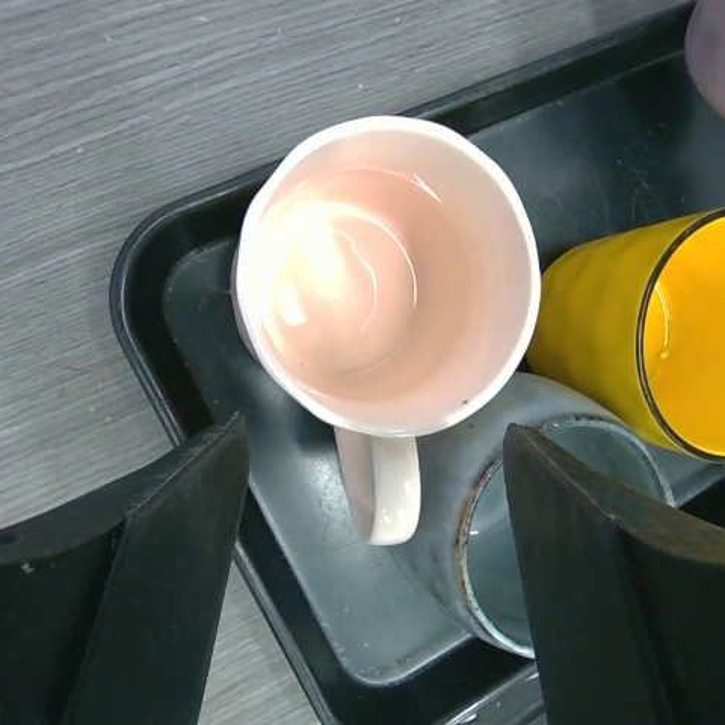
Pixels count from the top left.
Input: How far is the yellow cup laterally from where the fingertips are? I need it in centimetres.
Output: right 13.5 cm
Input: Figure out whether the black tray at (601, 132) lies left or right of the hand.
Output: right
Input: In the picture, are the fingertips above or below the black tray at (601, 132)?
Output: below
